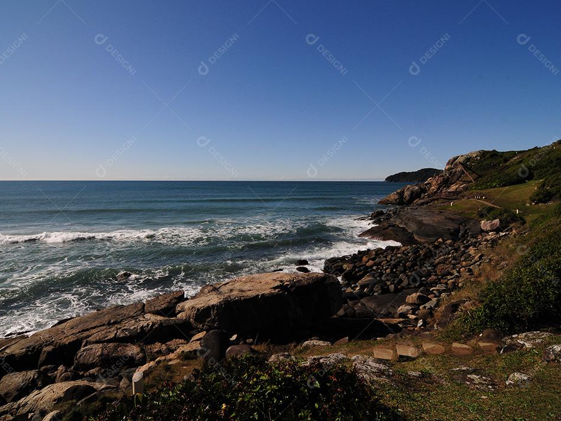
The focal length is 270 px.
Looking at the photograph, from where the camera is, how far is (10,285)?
714 inches

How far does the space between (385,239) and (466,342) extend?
24028 mm

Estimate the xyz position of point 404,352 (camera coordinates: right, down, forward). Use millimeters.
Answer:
(3594, 4143, 8089)

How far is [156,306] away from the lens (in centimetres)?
1340

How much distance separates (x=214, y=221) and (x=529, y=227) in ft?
122

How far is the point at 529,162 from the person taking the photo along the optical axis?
155 ft

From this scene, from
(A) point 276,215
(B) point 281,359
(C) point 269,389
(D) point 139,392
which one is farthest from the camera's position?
(A) point 276,215

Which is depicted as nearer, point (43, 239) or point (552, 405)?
point (552, 405)

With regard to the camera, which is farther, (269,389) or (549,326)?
(549,326)

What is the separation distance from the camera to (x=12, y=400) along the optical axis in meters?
8.31

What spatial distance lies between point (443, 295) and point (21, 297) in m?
24.7

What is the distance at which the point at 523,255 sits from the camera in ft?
42.8

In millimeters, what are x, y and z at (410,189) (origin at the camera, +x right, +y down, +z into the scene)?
(32333, -5180, 69255)

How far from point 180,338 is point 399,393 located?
29.6 ft

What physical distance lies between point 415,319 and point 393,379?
7.60m

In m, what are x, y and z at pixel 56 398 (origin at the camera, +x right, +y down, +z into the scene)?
(-6.08, 5.11, 7.20)

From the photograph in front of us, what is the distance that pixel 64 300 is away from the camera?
54.4 feet

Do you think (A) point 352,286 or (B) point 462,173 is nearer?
(A) point 352,286

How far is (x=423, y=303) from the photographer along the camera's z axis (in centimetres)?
1448

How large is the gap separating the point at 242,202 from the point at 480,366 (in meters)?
69.1

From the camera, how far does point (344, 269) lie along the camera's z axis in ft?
71.9

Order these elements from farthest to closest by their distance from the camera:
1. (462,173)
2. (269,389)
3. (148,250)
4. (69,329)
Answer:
1. (462,173)
2. (148,250)
3. (69,329)
4. (269,389)

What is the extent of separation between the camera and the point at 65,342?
1097 centimetres
